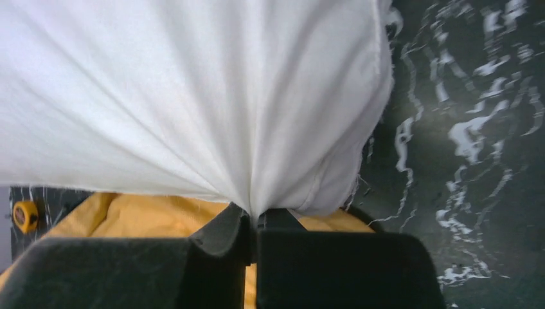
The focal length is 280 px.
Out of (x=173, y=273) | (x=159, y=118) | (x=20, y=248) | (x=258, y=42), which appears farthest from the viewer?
(x=20, y=248)

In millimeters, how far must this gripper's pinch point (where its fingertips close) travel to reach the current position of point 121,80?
97

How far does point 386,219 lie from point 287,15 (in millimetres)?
234

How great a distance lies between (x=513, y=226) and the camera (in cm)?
24.4

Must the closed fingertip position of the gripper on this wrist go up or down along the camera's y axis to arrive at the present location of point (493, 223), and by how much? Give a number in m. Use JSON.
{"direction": "down", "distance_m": 0.042}

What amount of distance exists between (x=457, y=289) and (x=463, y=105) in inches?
6.87

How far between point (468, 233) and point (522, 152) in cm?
8.4

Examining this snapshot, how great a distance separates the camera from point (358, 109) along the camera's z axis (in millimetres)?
134

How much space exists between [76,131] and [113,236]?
0.232 meters

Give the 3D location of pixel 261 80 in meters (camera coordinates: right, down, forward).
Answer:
(-0.006, -0.036, 0.132)

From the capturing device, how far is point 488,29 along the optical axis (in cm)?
24.1

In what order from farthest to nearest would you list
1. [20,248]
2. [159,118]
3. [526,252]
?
[20,248], [526,252], [159,118]

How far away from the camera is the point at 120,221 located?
35.8cm

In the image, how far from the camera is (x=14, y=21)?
0.575 feet

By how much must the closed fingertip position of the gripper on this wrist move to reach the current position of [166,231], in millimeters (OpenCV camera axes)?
(-119, 70, 180)

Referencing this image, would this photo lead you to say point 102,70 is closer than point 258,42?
No

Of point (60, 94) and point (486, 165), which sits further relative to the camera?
point (486, 165)

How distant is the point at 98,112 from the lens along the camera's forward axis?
16.3cm

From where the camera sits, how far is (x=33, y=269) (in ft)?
0.102

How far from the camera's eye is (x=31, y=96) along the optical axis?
0.582 ft

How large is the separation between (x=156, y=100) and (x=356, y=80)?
0.342ft

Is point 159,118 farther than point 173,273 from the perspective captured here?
Yes

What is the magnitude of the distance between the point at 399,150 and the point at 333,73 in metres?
0.179

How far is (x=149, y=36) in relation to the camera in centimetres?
14.4

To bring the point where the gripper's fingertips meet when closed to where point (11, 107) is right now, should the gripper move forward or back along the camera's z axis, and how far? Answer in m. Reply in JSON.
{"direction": "forward", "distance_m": 0.036}

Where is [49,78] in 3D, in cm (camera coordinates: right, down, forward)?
(-13.7, -4.8, 16.9)

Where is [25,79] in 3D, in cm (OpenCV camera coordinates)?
(-15.8, -5.0, 17.6)
